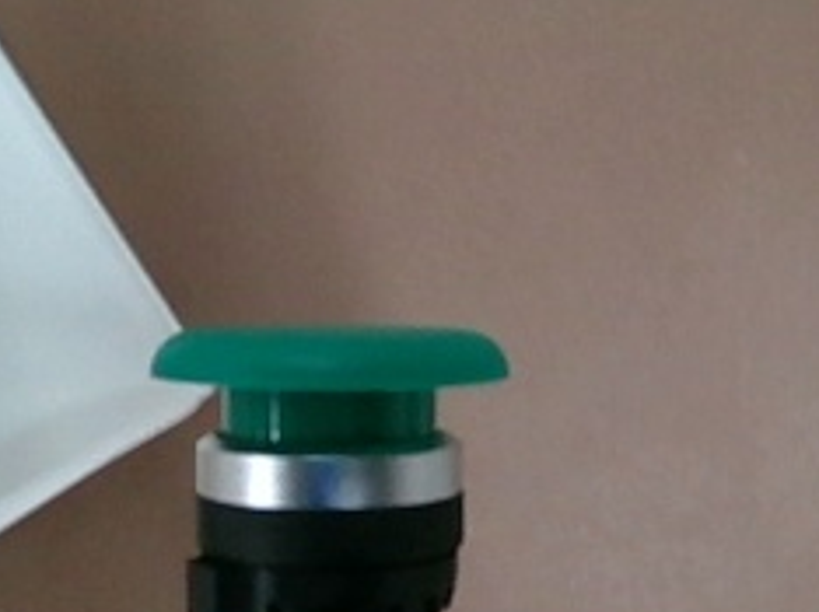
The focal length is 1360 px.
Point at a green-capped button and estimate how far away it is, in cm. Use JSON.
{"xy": [306, 386], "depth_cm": 14.2}
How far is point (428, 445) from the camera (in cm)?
14.8
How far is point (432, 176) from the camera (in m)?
0.469
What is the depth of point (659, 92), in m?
0.466
